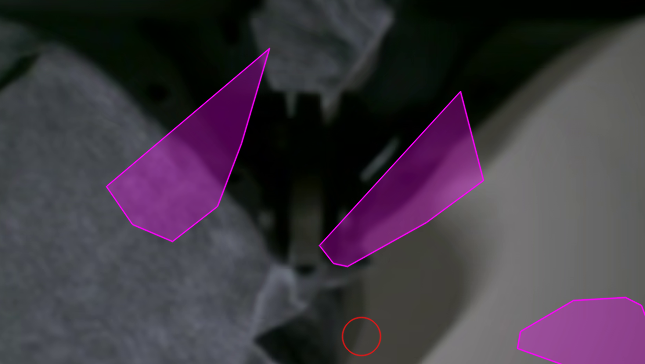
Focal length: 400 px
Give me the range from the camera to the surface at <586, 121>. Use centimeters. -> 15.9
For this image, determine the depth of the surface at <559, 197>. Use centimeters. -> 15.6
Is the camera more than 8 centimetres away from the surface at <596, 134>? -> yes
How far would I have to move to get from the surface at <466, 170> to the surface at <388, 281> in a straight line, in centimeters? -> 5.5
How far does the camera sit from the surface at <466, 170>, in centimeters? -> 16.3
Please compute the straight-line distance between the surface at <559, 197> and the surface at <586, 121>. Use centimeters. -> 3.1
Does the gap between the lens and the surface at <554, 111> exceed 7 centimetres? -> yes
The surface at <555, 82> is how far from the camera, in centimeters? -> 16.4
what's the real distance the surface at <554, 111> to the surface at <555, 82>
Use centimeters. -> 1.2
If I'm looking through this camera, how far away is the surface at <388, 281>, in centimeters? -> 16.0
